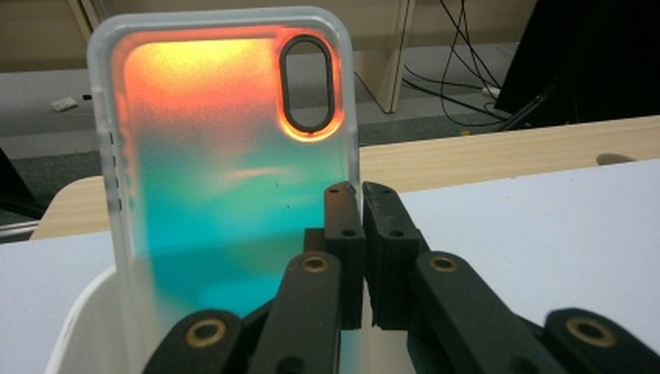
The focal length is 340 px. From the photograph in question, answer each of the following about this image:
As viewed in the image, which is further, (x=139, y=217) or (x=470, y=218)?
(x=470, y=218)

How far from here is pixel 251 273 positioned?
0.466 ft

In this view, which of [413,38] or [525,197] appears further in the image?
[413,38]

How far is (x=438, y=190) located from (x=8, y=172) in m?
1.193

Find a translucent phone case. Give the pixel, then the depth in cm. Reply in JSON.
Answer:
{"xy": [218, 156], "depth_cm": 13.3}

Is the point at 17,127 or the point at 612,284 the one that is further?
the point at 17,127

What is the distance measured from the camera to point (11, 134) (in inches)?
53.76

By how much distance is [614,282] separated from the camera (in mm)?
226

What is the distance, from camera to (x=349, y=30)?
1316mm

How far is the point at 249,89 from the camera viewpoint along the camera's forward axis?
0.431 ft

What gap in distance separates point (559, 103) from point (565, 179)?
1080 millimetres

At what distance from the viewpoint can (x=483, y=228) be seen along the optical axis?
25.7 cm

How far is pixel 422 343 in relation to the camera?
0.228ft

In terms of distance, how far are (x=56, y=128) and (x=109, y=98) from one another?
169.2cm

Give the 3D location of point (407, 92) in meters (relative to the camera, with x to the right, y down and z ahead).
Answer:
(0.412, -0.505, 1.805)

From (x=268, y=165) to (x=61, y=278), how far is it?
17.4 cm

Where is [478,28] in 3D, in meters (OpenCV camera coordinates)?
(0.651, -0.693, 1.469)

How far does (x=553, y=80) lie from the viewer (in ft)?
3.825
